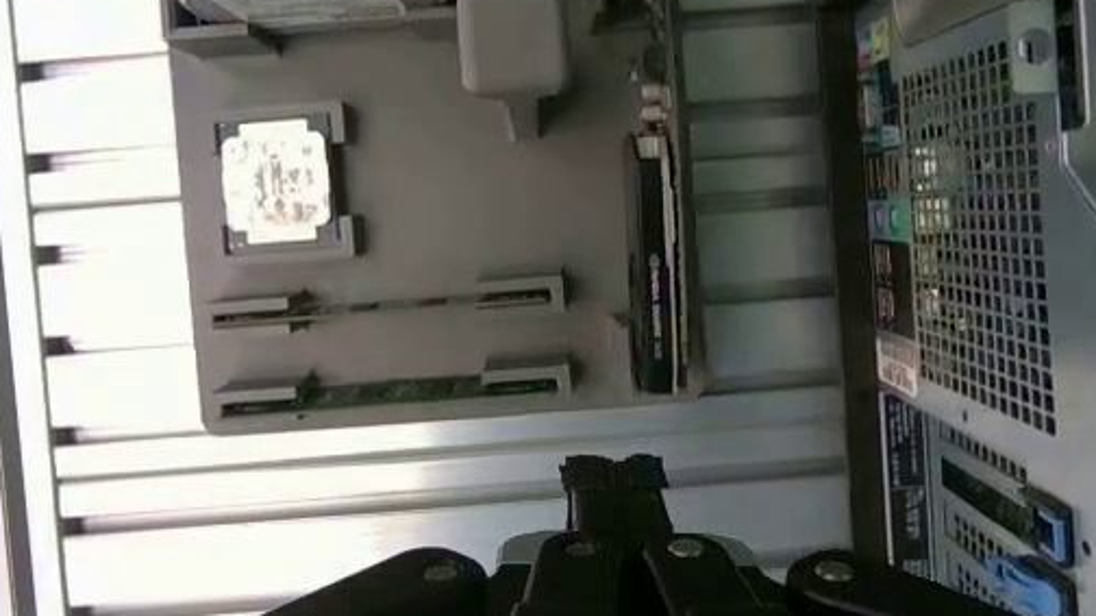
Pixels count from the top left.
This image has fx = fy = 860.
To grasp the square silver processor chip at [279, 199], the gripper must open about 4.4 centimeters.
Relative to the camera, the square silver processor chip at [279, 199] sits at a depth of 34.8 centimeters.
